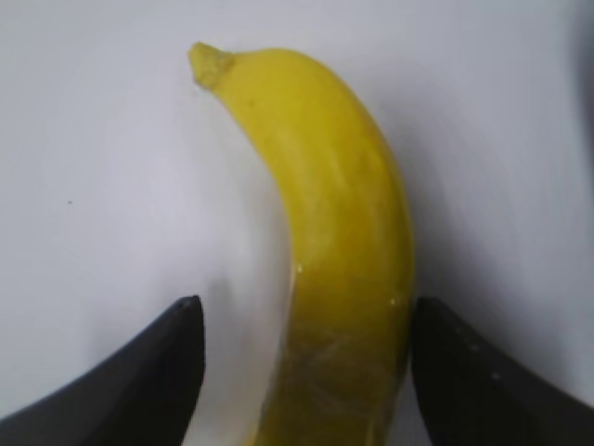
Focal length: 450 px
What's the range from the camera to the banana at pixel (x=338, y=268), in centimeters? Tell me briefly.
About 10.6 cm.
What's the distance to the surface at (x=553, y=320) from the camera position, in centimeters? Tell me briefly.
Close to 13.4 cm.
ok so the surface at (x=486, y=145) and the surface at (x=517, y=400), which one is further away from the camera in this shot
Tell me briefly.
The surface at (x=486, y=145), I'd say.
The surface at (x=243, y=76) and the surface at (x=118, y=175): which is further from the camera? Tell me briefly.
The more distant is the surface at (x=118, y=175).
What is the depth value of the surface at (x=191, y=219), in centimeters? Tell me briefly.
13.7 cm or so.
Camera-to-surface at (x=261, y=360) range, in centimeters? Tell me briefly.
It's about 13.8 cm away.
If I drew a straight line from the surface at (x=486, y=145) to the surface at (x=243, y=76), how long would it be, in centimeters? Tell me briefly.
It's about 7.3 cm.
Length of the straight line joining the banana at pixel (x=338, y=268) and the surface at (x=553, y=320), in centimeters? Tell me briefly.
About 7.4 cm apart.
